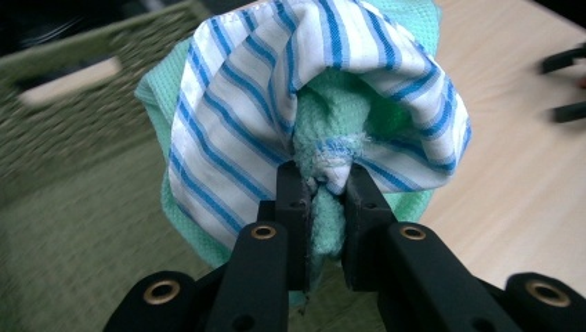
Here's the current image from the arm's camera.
Which is farther from the spot the photo was taken from, the striped cloth at [228, 130] or the spot at [539, 204]?
(A) the spot at [539, 204]
(B) the striped cloth at [228, 130]
Answer: A
Estimate how far from the lens the green towel at [325, 228] is.
(A) 3.5 inches
(B) 1.9 inches
Answer: A
what depth is the spot at [546, 150] at
(A) 28.1 inches
(B) 14.2 inches
Answer: B
The spot at [561, 78]: less than 30 inches from camera?
(A) Yes
(B) No
Answer: A
From this vantage point, how far off is the spot at [281, 204]?
(A) 10.6 inches
(B) 5.8 inches
(C) 3.1 inches
Answer: C
